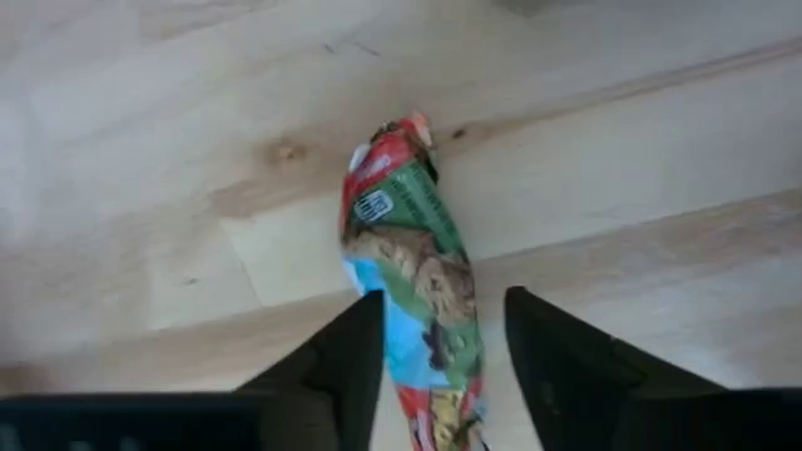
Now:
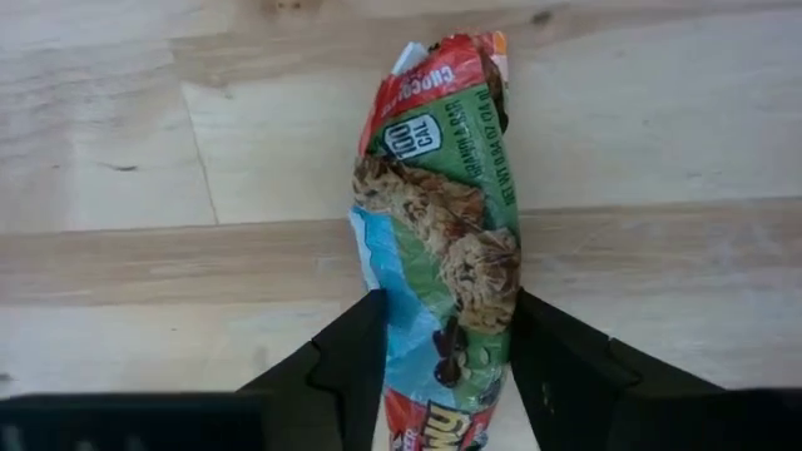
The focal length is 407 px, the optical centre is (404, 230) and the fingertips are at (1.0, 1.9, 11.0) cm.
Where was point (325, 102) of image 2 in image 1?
[322, 213]
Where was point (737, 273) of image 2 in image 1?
[650, 276]
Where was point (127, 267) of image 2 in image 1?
[199, 350]
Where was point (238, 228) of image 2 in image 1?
[277, 308]
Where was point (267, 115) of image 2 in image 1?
[283, 229]
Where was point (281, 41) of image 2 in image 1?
[285, 180]
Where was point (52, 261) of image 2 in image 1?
[142, 355]
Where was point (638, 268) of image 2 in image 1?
[574, 285]
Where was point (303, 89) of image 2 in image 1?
[305, 209]
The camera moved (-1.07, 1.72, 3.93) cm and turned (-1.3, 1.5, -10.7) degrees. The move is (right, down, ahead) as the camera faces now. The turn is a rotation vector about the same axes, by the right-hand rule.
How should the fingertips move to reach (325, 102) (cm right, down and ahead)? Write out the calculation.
Match in image 1: (322, 213)
Lens distortion: small
Corrected for the turn = (322, 213) rotated by (1.3, -1.5, 10.7) degrees = (316, 188)
Parallax in y = 188 − 102 = 86 px
Pixels from centre = 188 − 230 = -42 px
Depth = (focal length × move down − pixels from centre × move ahead) ÷ parallax = (407 × 1.72 − (-42) × 3.93) ÷ 86 = (700.04 − (-165.06)) ÷ 86 = 865.1 ÷ 86 = 10.1 cm
Right of the camera = (x − centre x) × depth ÷ focal length = (325 − 404) × 10.1 ÷ 407 = -2.0 cm
Down from the camera = (y − centre y) × depth ÷ focal length = (102 − 230) × 10.1 ÷ 407 = -3.2 cm
Offset = (right, down, depth) − fingertips = (-2.0, -3.2, 10.1) − (1.0, 1.9, 11.0) = (-3.0, -5.1, -0.9) cm
Between the fingers? no
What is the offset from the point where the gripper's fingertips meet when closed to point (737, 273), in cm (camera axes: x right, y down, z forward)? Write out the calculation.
Match in image 1: (650, 276)
Lens distortion: small
Corrected for the turn = (650, 276) rotated by (1.3, -1.5, 10.7) degrees = (623, 309)
Parallax in x = 623 − 737 = -114 px
Pixels from centre = 623 − 404 = 219 px
Depth = (focal length × move right − pixels from centre × move ahead) ÷ parallax = (407 × (-1.07) − 219 × 3.93) ÷ (-114) = (-435.49 − 860.67) ÷ (-114) = -1296.16 ÷ (-114) = 11.4 cm
Right of the camera ≈ 9.5 cm
Down from the camera ≈ 1.2 cm
Offset = (right, down, depth) − fingertips = (9.5, 1.2, 11.4) − (1.0, 1.9, 11.0) = (8.5, -0.7, 0.4) cm
Between the fingers? no
